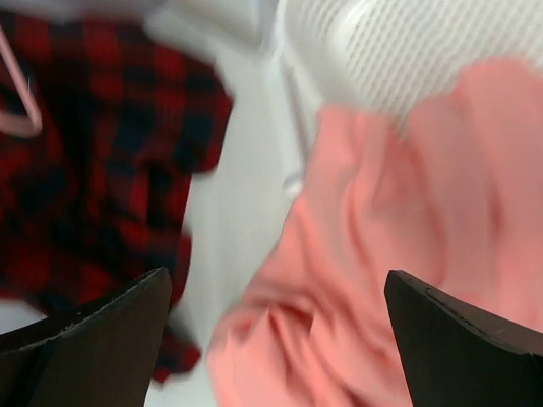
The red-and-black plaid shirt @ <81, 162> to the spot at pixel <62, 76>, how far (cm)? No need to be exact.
~10 centimetres
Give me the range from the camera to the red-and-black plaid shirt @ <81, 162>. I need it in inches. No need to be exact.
~19 inches
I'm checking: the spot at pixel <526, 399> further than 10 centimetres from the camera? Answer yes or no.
no
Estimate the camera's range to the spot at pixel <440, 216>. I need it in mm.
~303 millimetres
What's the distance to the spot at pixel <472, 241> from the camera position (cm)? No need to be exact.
~29 centimetres
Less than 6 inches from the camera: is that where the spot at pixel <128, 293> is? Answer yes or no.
yes
